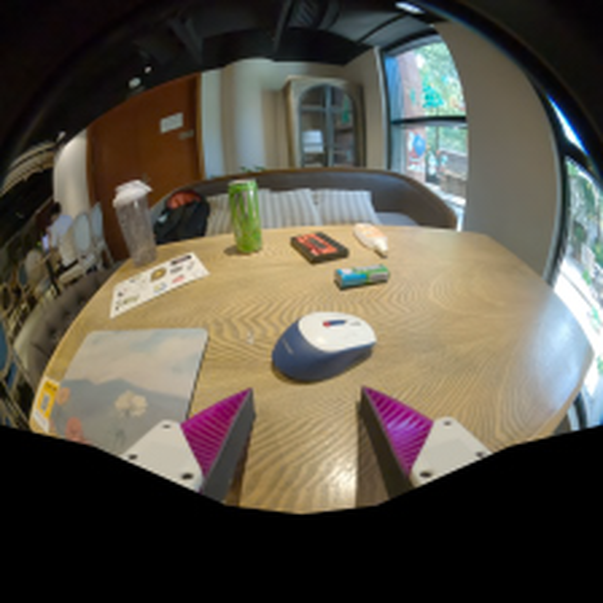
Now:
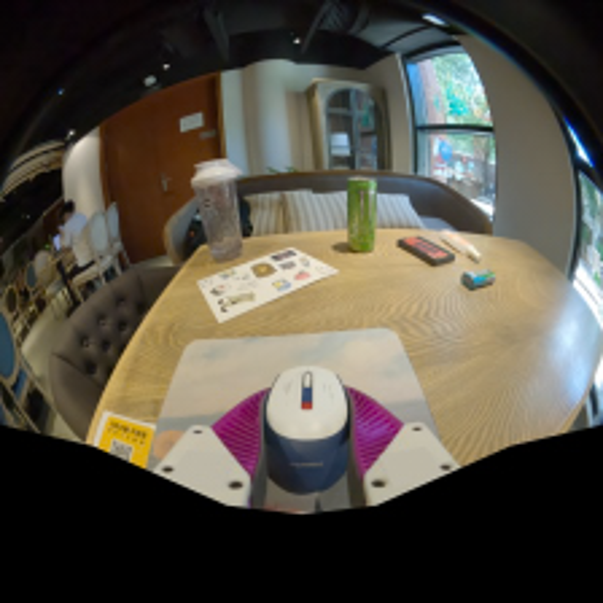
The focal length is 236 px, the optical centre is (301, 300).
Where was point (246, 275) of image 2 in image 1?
[144, 279]
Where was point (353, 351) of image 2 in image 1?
[166, 346]
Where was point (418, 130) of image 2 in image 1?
[393, 125]
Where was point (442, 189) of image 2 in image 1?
[408, 184]
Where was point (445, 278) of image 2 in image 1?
[316, 277]
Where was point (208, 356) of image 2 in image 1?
[94, 342]
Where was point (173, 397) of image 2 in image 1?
[72, 367]
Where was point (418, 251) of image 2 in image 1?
[303, 249]
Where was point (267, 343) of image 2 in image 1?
[123, 335]
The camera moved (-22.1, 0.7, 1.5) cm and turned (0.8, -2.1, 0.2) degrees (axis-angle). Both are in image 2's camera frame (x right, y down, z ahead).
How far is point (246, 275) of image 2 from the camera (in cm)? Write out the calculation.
Same point in image 1: (144, 279)
Lens distortion: too large to triangulate
Estimated depth ≈ 42.1 cm
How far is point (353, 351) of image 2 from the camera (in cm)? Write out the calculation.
Same point in image 1: (166, 346)
Lens distortion: too large to triangulate
Estimated depth ≈ 25.2 cm
